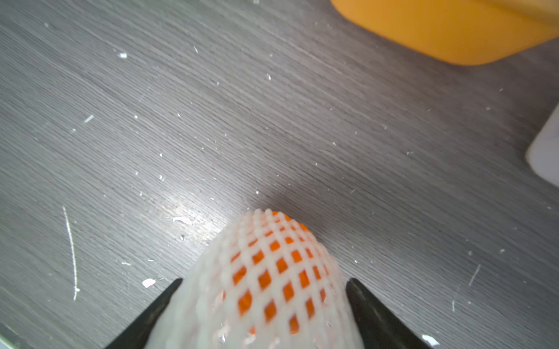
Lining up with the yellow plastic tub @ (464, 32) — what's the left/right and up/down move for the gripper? Right 10.1 cm / up 10.5 cm
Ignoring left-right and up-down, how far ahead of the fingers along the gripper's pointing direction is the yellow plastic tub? 6.0 cm
